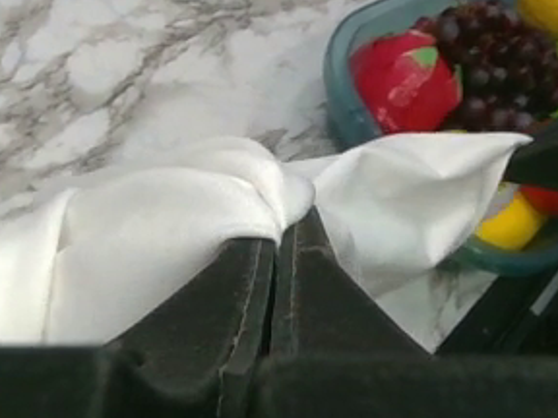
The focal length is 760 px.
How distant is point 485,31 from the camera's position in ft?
2.03

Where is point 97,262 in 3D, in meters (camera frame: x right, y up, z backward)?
(-0.035, -0.010, -0.152)

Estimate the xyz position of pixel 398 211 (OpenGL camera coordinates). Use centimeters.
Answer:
(4.3, -0.1, -27.4)

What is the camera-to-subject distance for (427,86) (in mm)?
580

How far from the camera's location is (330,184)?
0.25 meters

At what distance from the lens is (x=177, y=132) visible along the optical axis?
58.6cm

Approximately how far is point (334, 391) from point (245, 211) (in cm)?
10.8

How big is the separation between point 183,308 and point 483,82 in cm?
56.4

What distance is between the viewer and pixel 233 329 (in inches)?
3.44

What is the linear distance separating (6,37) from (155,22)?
120mm

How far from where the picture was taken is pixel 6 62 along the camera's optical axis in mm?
559

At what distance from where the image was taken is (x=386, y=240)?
26.7 centimetres

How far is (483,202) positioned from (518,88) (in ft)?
1.25

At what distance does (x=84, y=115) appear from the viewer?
564 millimetres

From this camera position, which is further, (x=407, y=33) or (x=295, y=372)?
(x=407, y=33)

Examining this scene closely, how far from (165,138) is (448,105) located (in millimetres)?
225

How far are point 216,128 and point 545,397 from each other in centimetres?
57.5

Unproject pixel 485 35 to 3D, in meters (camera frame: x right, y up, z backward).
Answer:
(0.174, 0.146, -0.619)

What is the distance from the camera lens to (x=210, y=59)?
0.63m
